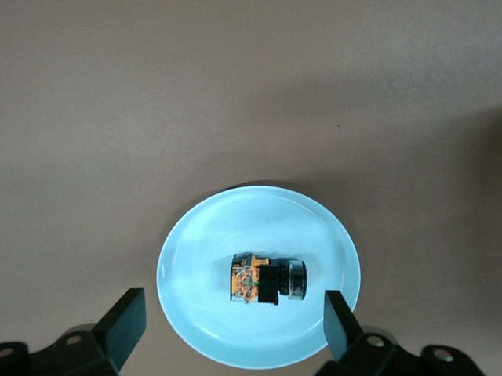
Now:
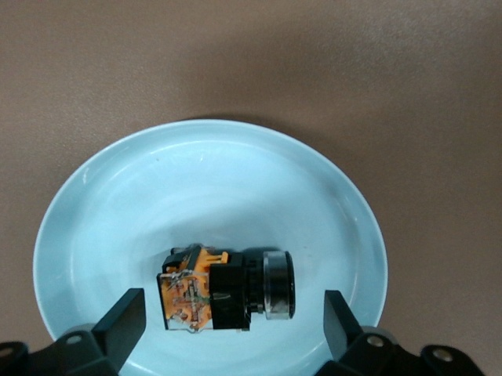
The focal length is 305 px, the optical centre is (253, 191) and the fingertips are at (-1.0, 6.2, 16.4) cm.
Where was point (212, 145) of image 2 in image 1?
[264, 197]
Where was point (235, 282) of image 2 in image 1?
[273, 275]
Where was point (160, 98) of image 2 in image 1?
[237, 171]
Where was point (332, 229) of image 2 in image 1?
[330, 250]
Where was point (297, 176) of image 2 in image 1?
[311, 218]
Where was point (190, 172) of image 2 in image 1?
[250, 211]
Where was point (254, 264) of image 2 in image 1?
[284, 266]
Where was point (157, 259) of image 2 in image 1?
[224, 260]
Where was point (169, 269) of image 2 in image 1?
[235, 265]
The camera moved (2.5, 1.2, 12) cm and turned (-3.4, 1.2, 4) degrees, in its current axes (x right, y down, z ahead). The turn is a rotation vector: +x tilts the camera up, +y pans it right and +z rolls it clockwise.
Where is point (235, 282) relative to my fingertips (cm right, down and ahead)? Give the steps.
Same point in image 1: (273, 275)
Lens distortion: small
Corrected for the turn = (273, 275) rotated by (3.4, -1.2, -4) degrees = (271, 254)
Shift in x = 271 - 235 = 36 px
Pixels from centre = 271 - 253 = 18 px
Depth = (focal length * move right - pixels from centre * move ahead) / shift = (305 * 2.5 - 18 * 12) / 36 = (762.5 - 216) / 36 = 546.5 / 36 = 15.2 cm
Right of the camera = (x - centre x) * depth / focal length = (235 - 253) * 15.2 / 305 = -0.9 cm
Down from the camera = (y - centre y) * depth / focal length = (282 - 191) * 15.2 / 305 = 4.5 cm
Offset = (right, down, depth) - fingertips = (-0.9, 4.5, 15.2) - (-1.0, 6.2, 16.4) = (0.1, -1.7, -1.2) cm
If I closed now, would that point be between the fingertips? maybe
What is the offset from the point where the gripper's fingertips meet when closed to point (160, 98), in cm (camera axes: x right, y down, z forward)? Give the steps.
Same point in image 1: (237, 171)
Lens distortion: small
Corrected for the turn = (237, 171) rotated by (3.4, -1.2, -4) degrees = (228, 154)
Shift in x = 228 - 160 = 68 px
Pixels from centre = 228 - 253 = -25 px
Depth = (focal length * move right - pixels from centre * move ahead) / shift = (305 * 2.5 - (-25) * 12) / 68 = (762.5 - (-300)) / 68 = 1062.5 / 68 = 15.6 cm
Right of the camera = (x - centre x) * depth / focal length = (160 - 253) * 15.6 / 305 = -4.8 cm
Down from the camera = (y - centre y) * depth / focal length = (98 - 191) * 15.6 / 305 = -4.8 cm
Offset = (right, down, depth) - fingertips = (-4.8, -4.8, 15.6) - (-1.0, 6.2, 16.4) = (-3.8, -11.0, -0.8) cm
If I closed now, would that point be between the fingertips? no
